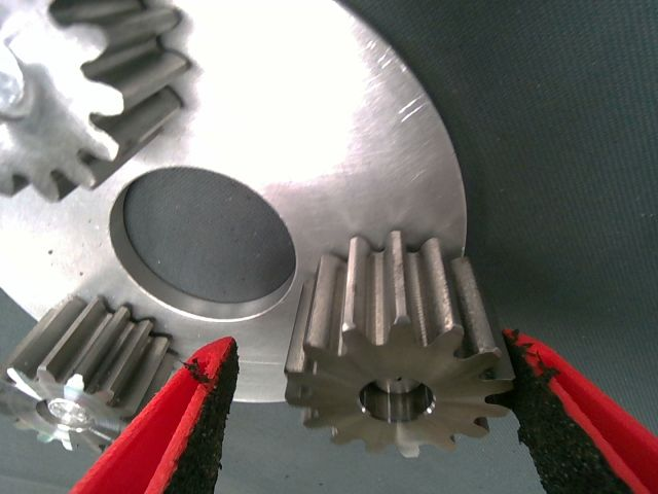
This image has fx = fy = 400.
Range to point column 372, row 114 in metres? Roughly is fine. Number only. 0.08
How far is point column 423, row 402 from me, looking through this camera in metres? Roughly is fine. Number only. 0.09
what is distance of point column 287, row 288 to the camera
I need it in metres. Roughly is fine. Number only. 0.11
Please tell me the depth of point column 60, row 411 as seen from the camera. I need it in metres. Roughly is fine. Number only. 0.11
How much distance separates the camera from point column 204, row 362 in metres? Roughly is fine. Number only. 0.08
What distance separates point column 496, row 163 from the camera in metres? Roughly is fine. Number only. 0.09
